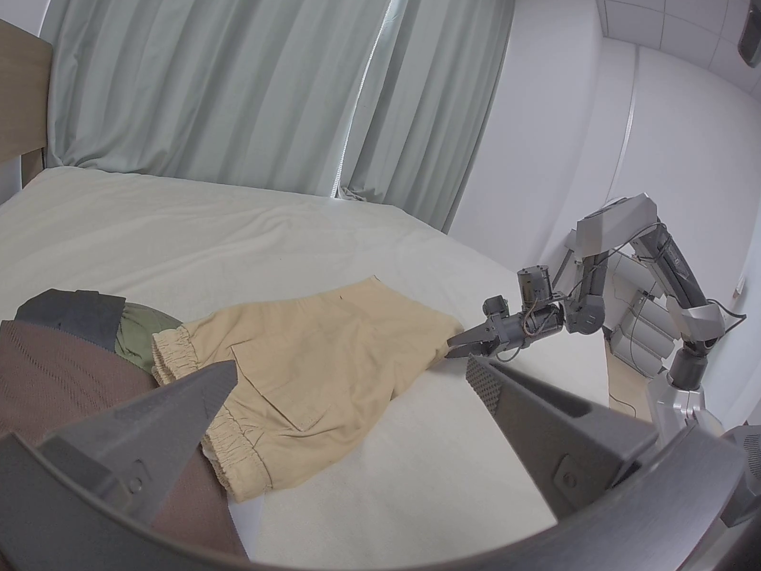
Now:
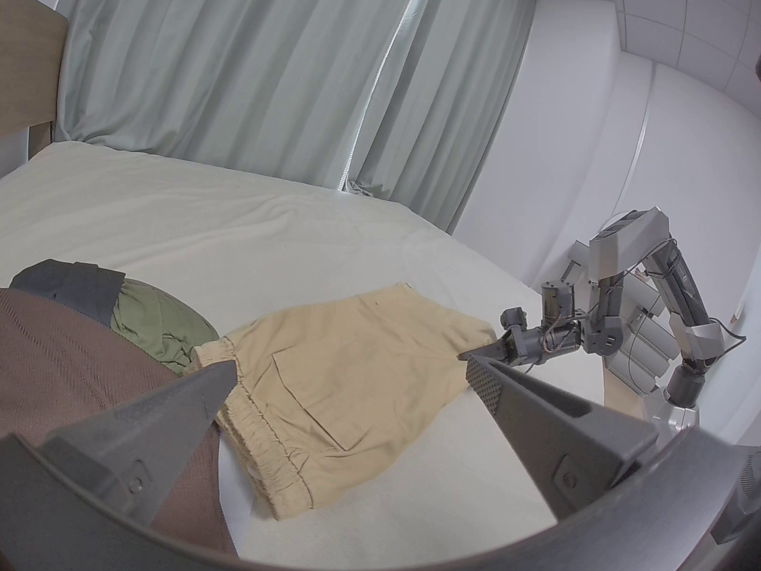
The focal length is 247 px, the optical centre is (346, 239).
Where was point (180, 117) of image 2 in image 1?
[169, 136]
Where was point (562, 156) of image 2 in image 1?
[551, 146]
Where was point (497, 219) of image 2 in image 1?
[491, 214]
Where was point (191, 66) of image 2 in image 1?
[177, 85]
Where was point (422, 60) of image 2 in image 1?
[405, 62]
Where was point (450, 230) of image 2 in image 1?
[445, 229]
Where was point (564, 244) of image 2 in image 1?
[560, 234]
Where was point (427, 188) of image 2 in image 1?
[420, 189]
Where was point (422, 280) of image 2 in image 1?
[418, 283]
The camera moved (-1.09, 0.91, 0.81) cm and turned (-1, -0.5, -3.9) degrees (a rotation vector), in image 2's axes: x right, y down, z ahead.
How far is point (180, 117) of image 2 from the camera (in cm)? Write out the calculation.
In image 1: (169, 136)
Lens distortion: too large to triangulate
Estimated depth ≈ 81.9 cm
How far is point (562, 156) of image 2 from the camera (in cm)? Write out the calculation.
In image 1: (551, 146)
Lens distortion: too large to triangulate
Estimated depth ≈ 162.2 cm
